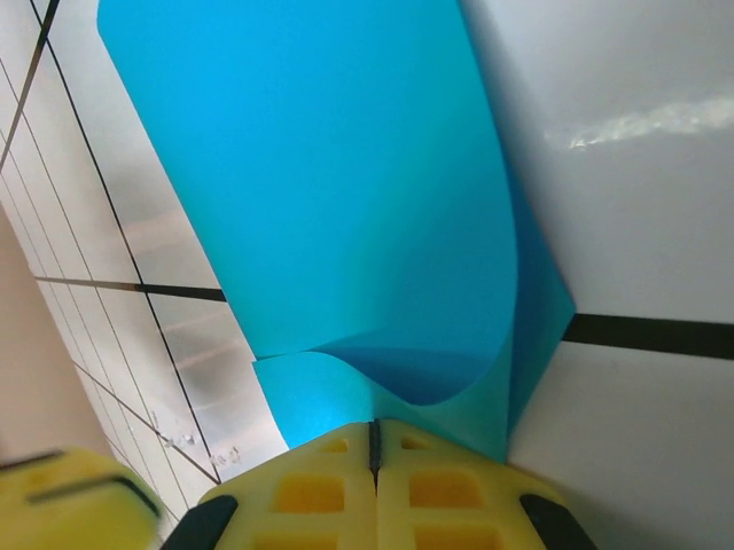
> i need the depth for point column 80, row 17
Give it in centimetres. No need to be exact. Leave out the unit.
13
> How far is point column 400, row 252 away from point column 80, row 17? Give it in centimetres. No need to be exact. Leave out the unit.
13
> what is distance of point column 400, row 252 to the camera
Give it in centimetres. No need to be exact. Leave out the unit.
7
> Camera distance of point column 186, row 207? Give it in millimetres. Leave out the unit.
127
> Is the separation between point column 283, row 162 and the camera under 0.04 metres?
no
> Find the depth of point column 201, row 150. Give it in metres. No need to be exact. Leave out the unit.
0.11
